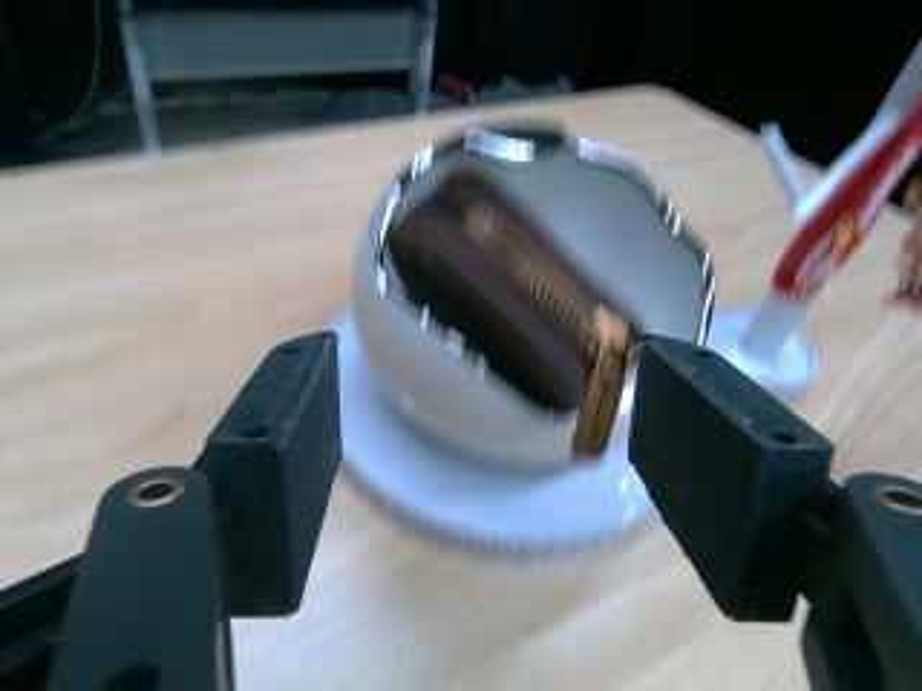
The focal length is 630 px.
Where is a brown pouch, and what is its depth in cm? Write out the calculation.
Position in the image: (482, 269)
Endpoints: (482, 354), (570, 262)
Apparent size = √((570 - 482)² + (354 - 262)²) = 127 px
Real size ≈ 3.6 cm
Depth = focal length · real size / apparent size = 630 · 3.6 / 127 = 17.9 cm
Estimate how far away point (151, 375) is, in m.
0.28
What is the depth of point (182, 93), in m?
1.93
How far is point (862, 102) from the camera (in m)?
1.03
